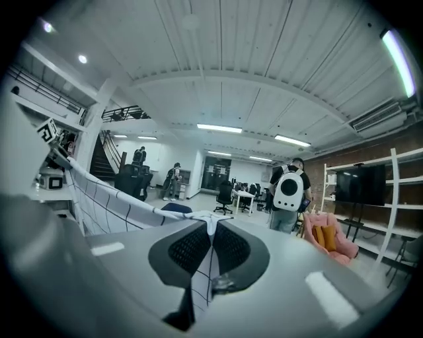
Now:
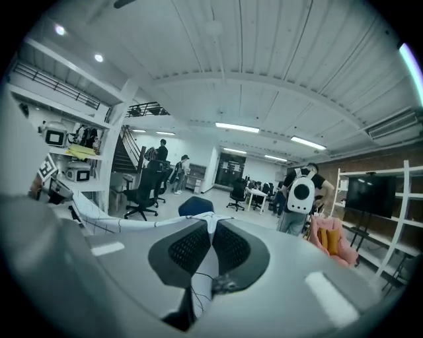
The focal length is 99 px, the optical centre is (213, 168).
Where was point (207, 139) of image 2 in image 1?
[190, 143]
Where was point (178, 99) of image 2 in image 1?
[158, 100]
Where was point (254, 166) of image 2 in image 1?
[240, 167]
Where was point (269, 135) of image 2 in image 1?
[253, 135]
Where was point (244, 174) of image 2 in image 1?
[231, 177]
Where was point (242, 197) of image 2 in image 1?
[229, 200]
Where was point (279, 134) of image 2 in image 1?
[263, 134]
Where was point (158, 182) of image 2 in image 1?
[136, 189]
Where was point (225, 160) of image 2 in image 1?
[211, 163]
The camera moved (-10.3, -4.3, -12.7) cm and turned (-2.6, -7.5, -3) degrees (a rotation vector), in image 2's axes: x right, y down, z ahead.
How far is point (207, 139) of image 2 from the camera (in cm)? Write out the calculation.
Same point in image 1: (190, 143)
Lens distortion: small
Corrected for the turn = (190, 143) rotated by (2.6, 7.5, 3) degrees = (205, 138)
Parallax in x = 205 − 207 = -2 px, too small to triangulate
Depth ≈ 459.5 cm
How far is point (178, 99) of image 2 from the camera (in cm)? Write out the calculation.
Same point in image 1: (158, 100)
Lens distortion: too large to triangulate
Depth ≈ 228.8 cm
